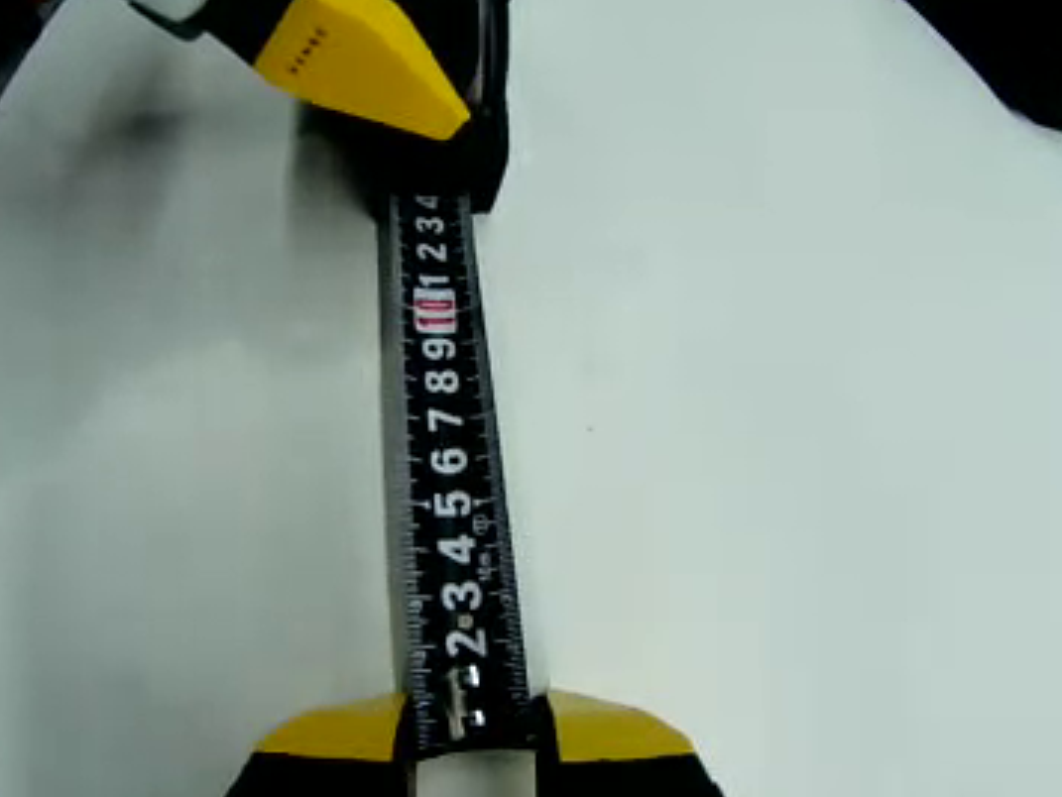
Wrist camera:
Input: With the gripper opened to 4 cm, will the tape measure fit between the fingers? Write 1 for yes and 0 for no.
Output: 1
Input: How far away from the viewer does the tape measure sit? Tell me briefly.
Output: Estimated at 12.5 cm.
